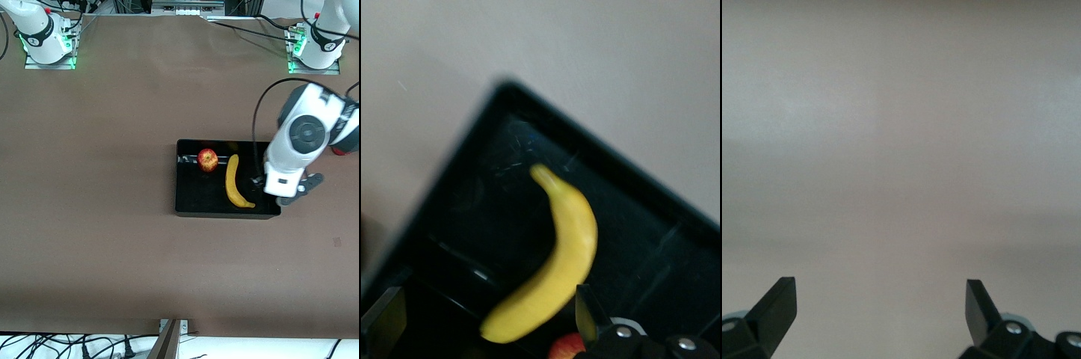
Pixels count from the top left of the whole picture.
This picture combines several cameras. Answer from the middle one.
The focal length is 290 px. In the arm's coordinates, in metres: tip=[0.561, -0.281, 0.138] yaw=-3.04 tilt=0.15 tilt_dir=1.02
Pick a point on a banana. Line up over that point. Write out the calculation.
Banana: pixel (557, 262)
Spot straight below the gripper: (513, 213)
Gap right in the image ≈ 0.044 m
Gap up in the image ≈ -0.037 m
Image right, in the arm's axes = (cos(yaw), sin(yaw)) = (cos(-3.04), sin(-3.04)) = (-0.995, -0.101)
Image up, in the arm's axes = (-sin(yaw), cos(yaw)) = (0.101, -0.995)
Move = gap right × image right + gap up × image up = 0.044 × (-0.995, -0.101) + (-0.037) × (0.101, -0.995) = (-0.048, 0.032) m
Target = tip + move = (0.561, -0.281) + (-0.048, 0.032) = (0.513, -0.249) m
Length of the move = √((-0.048)² + 0.032²) = 0.058 m
Already lined up (within 0.02 m)? 0.058 ≥ 0.02, so no
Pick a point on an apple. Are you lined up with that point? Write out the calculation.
Apple: pixel (568, 347)
Spot straight below the gripper: (513, 213)
Gap right in the image ≈ 0.058 m
Gap up in the image ≈ -0.142 m
Image right, in the arm's axes = (cos(yaw), sin(yaw)) = (cos(-3.04), sin(-3.04)) = (-0.995, -0.101)
Image up, in the arm's axes = (-sin(yaw), cos(yaw)) = (0.101, -0.995)
Move = gap right × image right + gap up × image up = 0.058 × (-0.995, -0.101) + (-0.142) × (0.101, -0.995) = (-0.072, 0.135) m
Target = tip + move = (0.561, -0.281) + (-0.072, 0.135) = (0.489, -0.146) m
Length of the move = √((-0.072)² + 0.135²) = 0.153 m
Lined up (within 0.02 m)? 0.153 ≥ 0.02, so no
